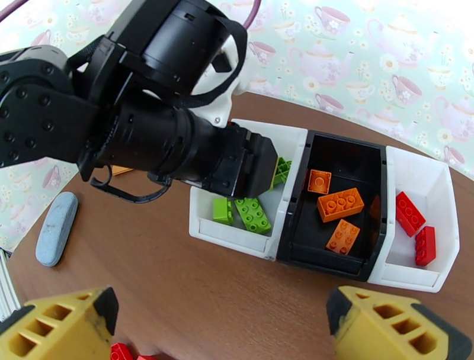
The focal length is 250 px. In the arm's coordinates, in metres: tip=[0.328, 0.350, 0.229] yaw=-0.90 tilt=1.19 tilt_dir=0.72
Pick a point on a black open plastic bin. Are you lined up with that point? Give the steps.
Black open plastic bin: pixel (296, 207)
Spot straight below the gripper: (256, 338)
Error right in the image ≈ 0.057 m
Error up in the image ≈ 0.133 m
Image right, in the arm's axes = (cos(yaw), sin(yaw)) = (cos(-0.90), sin(-0.90)) = (0.622, -0.783)
Image up, in the arm's axes = (-sin(yaw), cos(yaw)) = (0.783, 0.622)
Move = error right × image right + error up × image up = 0.057 × (0.622, -0.783) + 0.133 × (0.783, 0.622) = (0.140, 0.038) m
Goal = tip + move = (0.328, 0.350) + (0.140, 0.038) = (0.468, 0.388) m
Length of the move = √(0.140² + 0.038²) = 0.145 m
Lined up (within 0.02 m)? 0.145 ≥ 0.02, so no
